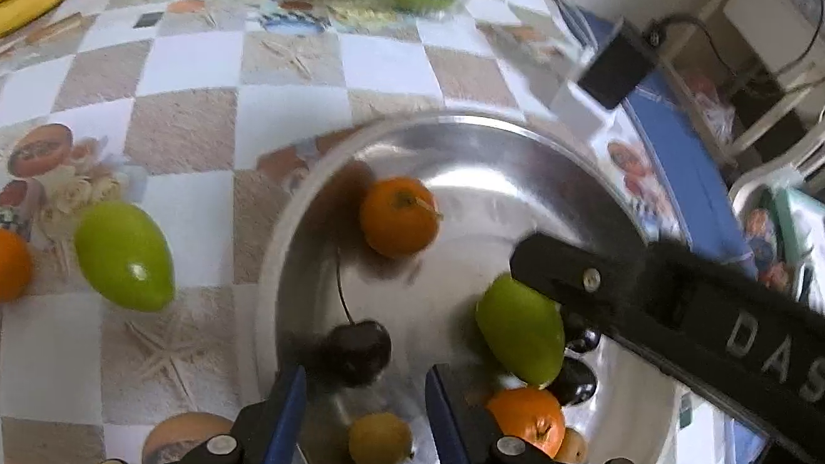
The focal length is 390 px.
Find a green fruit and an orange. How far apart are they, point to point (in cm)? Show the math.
Green fruit: at (123, 255), depth ~ 13.0 cm
Orange: at (398, 213), depth ~ 16.2 cm
Gap in the image plane ~ 11.0 cm
Depth gap = 16.2 - 13.0 = 3.2 cm
Total distance = sqrt(gap in the image plane**2 + depth gap**2) = sqrt(11.0**2 + 3.2**2) = 11.5 cm
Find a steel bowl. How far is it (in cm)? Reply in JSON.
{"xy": [499, 179], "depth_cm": 21.3}
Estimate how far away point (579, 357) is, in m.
0.19
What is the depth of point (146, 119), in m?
0.19
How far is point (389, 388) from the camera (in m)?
0.17
